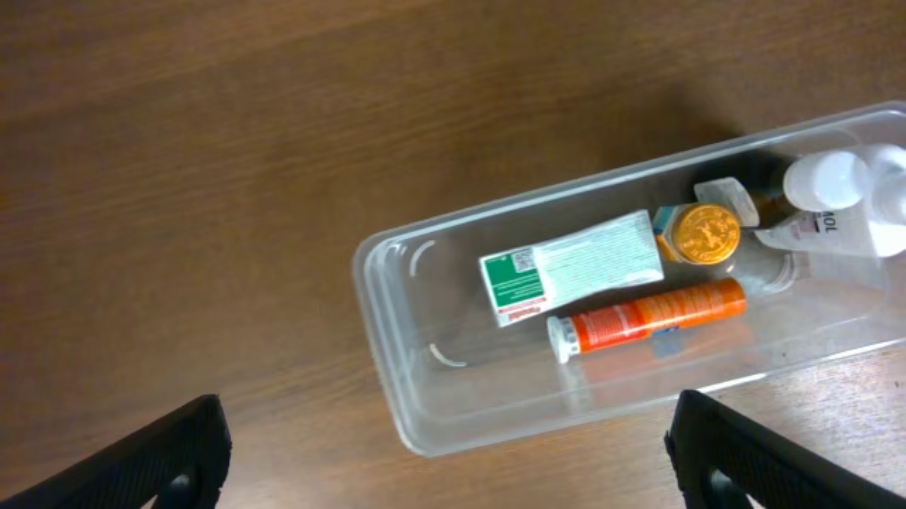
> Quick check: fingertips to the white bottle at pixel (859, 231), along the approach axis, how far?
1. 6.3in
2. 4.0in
1.
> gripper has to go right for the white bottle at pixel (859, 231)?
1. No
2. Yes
2.
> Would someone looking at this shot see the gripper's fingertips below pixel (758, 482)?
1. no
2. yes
1.
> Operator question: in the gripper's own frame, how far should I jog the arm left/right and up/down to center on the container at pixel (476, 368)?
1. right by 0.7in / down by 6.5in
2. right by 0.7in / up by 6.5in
1.
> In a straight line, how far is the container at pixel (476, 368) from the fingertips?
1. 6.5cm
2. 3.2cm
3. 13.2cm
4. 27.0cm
4.
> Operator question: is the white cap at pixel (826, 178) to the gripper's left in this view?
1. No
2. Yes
1.
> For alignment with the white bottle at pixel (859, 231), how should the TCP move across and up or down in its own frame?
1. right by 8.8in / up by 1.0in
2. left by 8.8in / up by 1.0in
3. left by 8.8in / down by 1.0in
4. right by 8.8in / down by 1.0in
4.
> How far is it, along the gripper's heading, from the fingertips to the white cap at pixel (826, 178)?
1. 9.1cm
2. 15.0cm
2.
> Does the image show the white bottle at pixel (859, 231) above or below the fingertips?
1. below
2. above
2.
